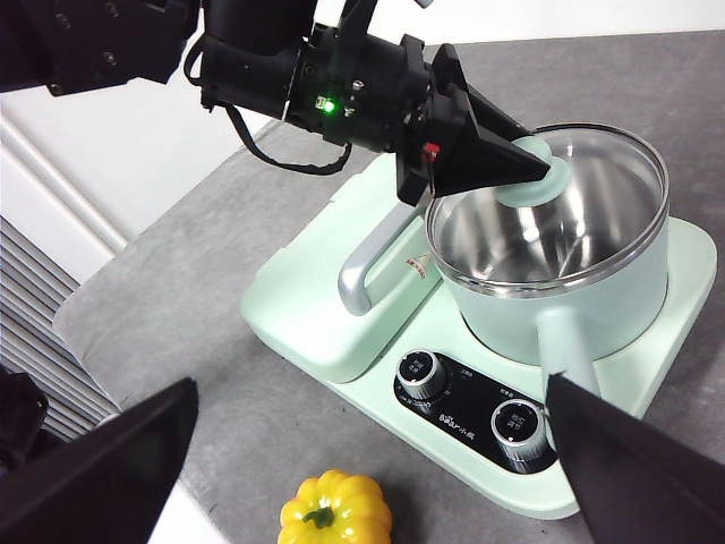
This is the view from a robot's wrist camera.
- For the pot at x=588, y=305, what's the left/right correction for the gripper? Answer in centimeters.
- 13.2 cm right
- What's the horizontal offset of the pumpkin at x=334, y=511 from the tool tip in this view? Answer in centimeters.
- 2.6 cm left
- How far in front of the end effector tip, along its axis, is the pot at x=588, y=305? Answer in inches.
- 7.1 in
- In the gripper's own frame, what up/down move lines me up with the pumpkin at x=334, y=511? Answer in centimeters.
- 21.4 cm down
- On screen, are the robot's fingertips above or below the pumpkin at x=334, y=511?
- above
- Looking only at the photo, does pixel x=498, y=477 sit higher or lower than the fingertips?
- lower
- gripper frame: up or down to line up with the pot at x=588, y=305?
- down
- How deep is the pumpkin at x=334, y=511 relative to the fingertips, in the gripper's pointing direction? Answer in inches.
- 6.6 in
